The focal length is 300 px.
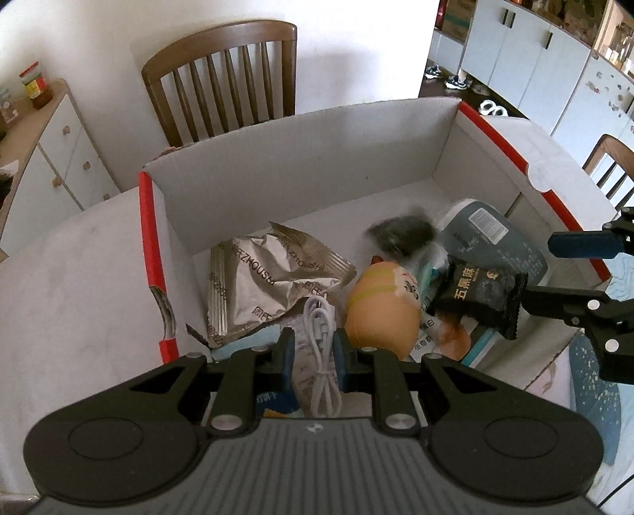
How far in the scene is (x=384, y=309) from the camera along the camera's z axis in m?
0.165

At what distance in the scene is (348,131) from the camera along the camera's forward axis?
21.3 centimetres

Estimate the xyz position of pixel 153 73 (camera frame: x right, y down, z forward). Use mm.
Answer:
(-395, -472, 540)

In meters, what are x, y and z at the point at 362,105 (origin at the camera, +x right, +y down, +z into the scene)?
(0.037, -0.119, 0.199)

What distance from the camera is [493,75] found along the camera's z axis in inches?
64.41

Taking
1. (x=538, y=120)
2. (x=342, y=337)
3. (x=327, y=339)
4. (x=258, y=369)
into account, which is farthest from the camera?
(x=538, y=120)

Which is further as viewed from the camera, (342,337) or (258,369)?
(342,337)

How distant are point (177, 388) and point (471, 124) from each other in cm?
28.5

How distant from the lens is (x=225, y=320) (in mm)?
195

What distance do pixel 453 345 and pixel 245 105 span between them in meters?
0.904

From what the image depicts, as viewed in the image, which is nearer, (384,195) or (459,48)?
(384,195)

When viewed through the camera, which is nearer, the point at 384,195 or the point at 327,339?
the point at 327,339

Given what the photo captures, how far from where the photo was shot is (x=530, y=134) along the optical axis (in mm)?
401

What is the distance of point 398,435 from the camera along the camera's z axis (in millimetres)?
55

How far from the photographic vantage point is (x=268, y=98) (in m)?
0.836

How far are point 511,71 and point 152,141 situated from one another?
2315 millimetres

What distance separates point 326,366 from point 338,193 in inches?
6.63

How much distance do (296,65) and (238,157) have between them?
858 millimetres

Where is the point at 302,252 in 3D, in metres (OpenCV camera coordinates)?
(-0.009, -0.009, 0.224)

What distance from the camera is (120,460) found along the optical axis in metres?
0.040

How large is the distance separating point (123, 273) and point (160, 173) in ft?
0.427

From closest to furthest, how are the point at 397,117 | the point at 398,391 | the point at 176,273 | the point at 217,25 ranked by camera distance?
the point at 398,391
the point at 176,273
the point at 397,117
the point at 217,25

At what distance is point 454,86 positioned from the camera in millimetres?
1940
